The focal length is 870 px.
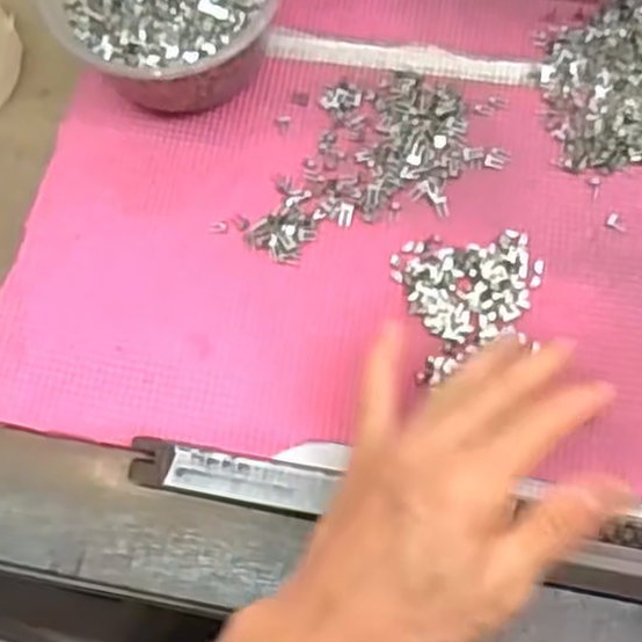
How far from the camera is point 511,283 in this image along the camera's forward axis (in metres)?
0.409

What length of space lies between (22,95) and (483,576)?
361 millimetres

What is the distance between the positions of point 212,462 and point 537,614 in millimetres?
155

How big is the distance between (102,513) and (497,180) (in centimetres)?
24.6

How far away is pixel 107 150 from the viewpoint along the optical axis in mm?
456

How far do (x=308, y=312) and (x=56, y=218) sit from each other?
0.139 m

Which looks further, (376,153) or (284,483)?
(376,153)

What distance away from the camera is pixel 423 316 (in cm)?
40.6

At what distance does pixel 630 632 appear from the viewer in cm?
36.1

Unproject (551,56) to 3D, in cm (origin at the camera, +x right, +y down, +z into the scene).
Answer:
(12.2, -14.0, 45.4)

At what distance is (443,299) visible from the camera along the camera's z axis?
40.8 cm

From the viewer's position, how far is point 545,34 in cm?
45.9

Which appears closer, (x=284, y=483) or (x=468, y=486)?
(x=468, y=486)

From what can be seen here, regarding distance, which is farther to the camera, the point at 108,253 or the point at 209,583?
the point at 108,253

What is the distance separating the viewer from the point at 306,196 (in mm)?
434

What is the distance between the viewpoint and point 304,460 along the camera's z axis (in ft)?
1.252

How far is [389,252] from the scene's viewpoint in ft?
1.377

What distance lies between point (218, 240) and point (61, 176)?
0.303ft

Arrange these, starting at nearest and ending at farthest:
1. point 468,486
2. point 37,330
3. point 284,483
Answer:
1. point 468,486
2. point 284,483
3. point 37,330

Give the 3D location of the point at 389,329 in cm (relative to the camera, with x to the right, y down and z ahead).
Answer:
(2.9, 0.4, 36.5)

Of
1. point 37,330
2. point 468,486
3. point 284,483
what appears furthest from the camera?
point 37,330

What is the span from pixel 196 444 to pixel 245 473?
0.028m

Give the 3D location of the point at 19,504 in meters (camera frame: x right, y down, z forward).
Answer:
(-0.134, 0.082, 0.395)
